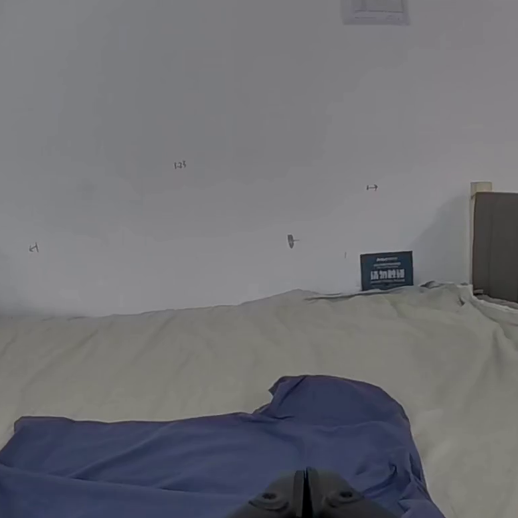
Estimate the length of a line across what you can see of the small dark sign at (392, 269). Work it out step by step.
Real size ≈ 17.6 cm
Endpoints: (361, 272), (412, 268)
Size in pixels = √((412 - 361)² + (272 - 268)²) = 51 px
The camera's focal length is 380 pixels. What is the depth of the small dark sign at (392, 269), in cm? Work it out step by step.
Depth = focal length × real size / size in pixels = 380 × 17.6 / 51 = 131.1 cm
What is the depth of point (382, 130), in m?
1.110
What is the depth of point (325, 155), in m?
1.130
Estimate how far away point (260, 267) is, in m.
1.228
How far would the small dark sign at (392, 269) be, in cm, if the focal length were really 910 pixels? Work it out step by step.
Depth = focal length × real size / size in pixels = 910 × 17.6 / 51 = 314.0 cm
